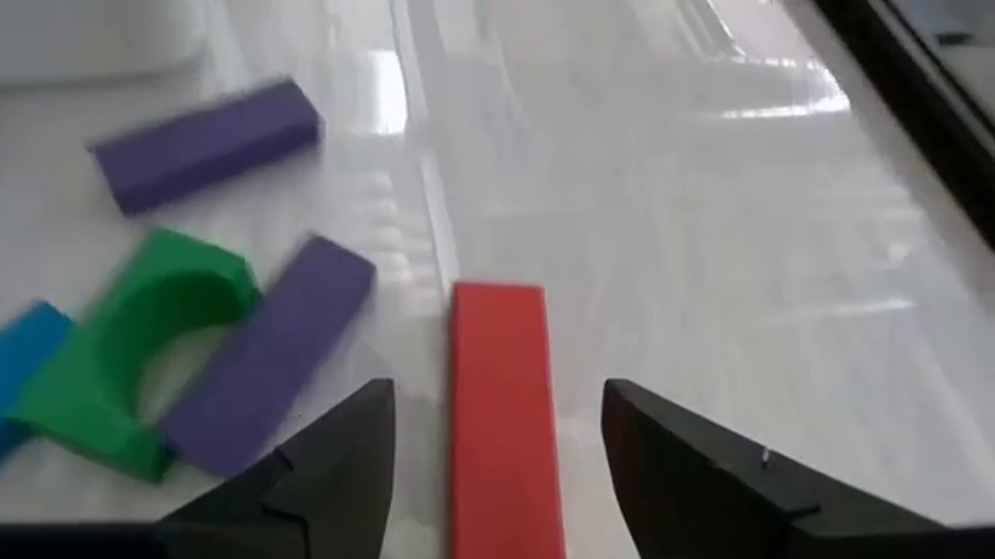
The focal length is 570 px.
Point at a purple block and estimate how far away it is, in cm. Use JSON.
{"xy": [221, 422], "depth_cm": 15.2}
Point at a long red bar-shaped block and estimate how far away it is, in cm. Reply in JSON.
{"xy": [506, 514], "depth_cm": 14.9}
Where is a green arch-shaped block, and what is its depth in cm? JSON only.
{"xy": [183, 289], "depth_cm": 15.9}
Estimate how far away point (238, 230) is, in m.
0.201
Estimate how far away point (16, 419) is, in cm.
13.2
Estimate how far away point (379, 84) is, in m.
0.244
